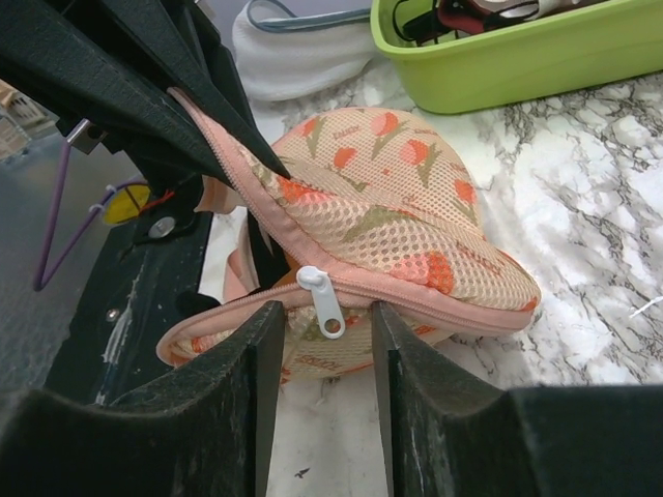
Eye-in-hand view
Question: What is the distance between the camera and the spot at (642, 370)?
(1) 5.8 centimeters
(2) 22.1 centimeters
(3) 11.3 centimeters
Answer: (2)

Question: How much distance separates the camera from the spot at (628, 40)?
(1) 33.9 centimeters
(2) 19.5 centimeters
Answer: (1)

Question: The spot at (641, 87) and the spot at (276, 94): which one is nearer to the camera?
(1) the spot at (276, 94)
(2) the spot at (641, 87)
Answer: (2)

Question: Quick one: depth of the spot at (91, 168)?
(1) 18.0 centimeters
(2) 61.8 centimeters
(3) 33.4 centimeters
Answer: (2)

